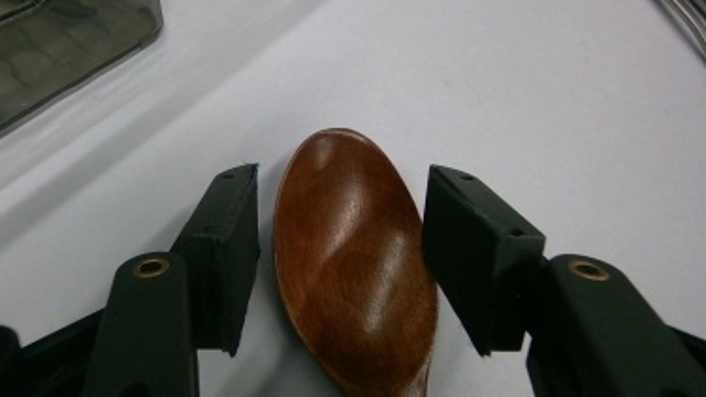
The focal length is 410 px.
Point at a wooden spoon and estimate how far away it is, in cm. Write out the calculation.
Location: (358, 288)
Endpoints: (279, 284), (420, 251)
Size in pixels = sqrt((420 - 279)^2 + (284 - 251)^2) = 145 px
Actual size: about 3.3 cm
Depth = focal length * actual size / size in pixels = 410 * 3.3 / 145 = 9.3 cm
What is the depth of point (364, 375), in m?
0.08
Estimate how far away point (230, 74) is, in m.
0.15
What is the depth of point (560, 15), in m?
0.19
